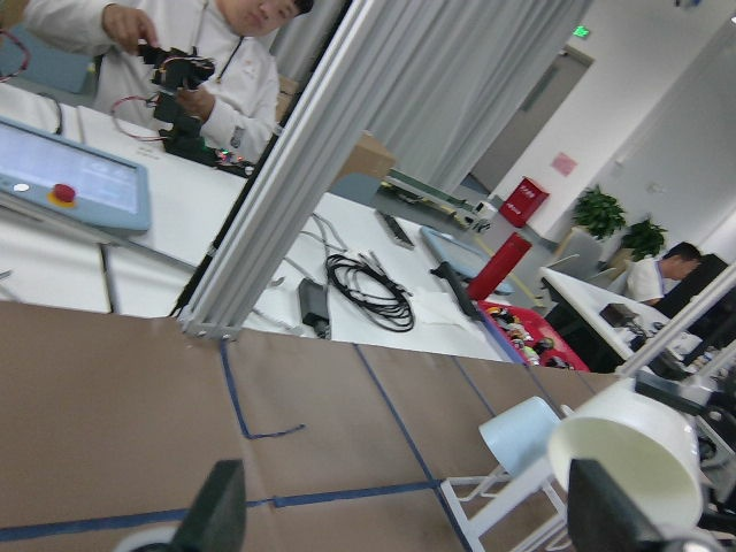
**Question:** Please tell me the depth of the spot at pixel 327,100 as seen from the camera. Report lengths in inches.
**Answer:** 19.0 inches

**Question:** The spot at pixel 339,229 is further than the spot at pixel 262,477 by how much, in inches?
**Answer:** 31.1 inches

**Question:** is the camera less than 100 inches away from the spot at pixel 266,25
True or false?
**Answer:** true

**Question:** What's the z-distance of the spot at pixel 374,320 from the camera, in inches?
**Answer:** 42.0 inches

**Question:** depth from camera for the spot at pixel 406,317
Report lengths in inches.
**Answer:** 45.4 inches

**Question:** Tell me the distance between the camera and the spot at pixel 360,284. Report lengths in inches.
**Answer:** 45.3 inches

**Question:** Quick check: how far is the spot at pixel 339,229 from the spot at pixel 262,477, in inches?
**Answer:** 33.6 inches

